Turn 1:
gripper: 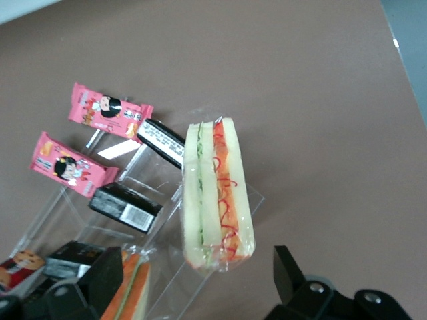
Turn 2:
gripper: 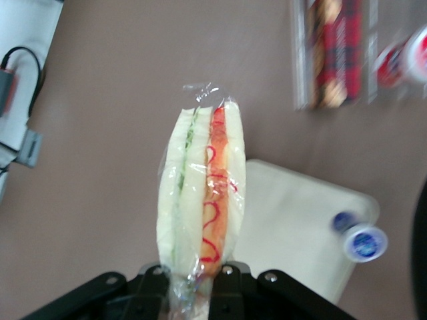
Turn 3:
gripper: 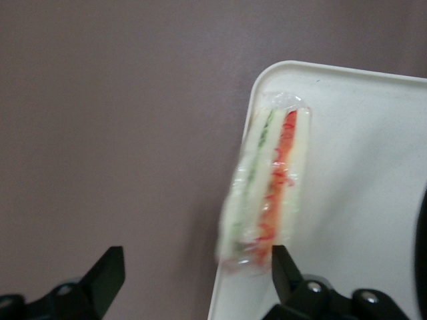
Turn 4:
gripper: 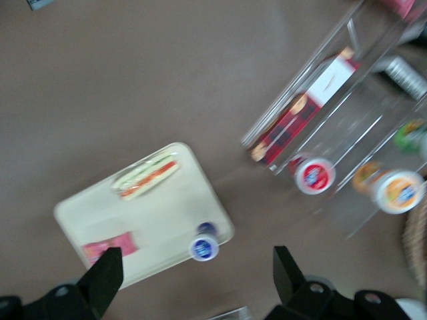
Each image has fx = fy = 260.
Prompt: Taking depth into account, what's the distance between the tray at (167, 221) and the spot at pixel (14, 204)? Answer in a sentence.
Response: They're about 15 inches apart.

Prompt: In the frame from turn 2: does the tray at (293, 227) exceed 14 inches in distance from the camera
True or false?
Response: true

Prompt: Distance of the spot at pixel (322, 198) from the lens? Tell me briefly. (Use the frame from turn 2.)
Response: Maybe 18 inches.

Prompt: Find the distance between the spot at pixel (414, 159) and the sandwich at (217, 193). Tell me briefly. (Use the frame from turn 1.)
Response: Around 16 inches.

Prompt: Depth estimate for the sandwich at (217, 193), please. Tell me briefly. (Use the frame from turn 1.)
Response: Around 8 inches.

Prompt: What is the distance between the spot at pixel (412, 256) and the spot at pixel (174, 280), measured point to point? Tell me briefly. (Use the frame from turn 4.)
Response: Looks like 22 inches.

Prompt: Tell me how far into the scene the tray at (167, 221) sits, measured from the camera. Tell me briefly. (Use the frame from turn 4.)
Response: Roughly 24 inches from the viewpoint.

